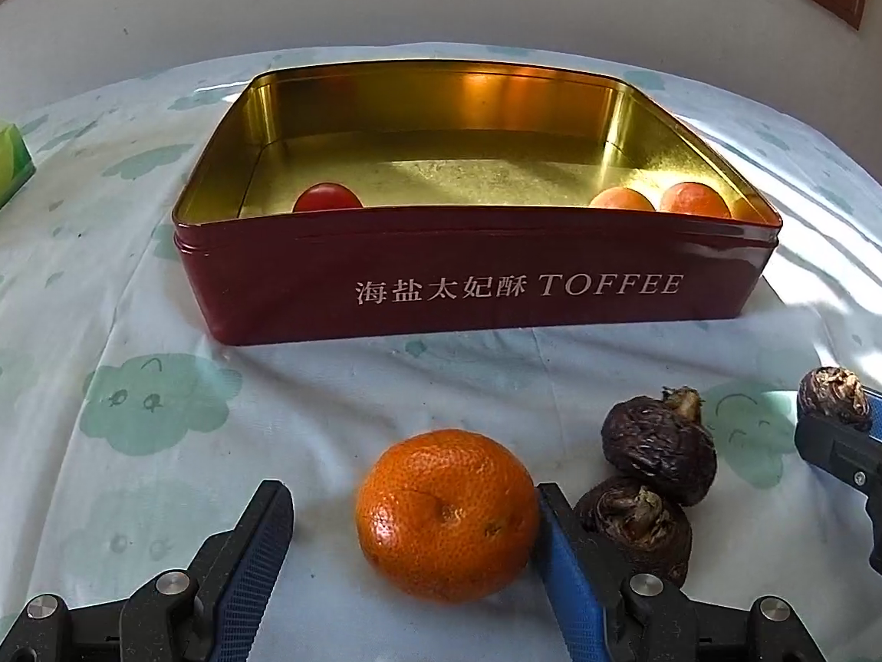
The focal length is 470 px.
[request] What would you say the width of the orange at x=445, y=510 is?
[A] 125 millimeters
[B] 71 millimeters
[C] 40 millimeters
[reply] [C] 40 millimeters
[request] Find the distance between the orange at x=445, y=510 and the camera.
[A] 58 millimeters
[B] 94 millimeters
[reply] [B] 94 millimeters
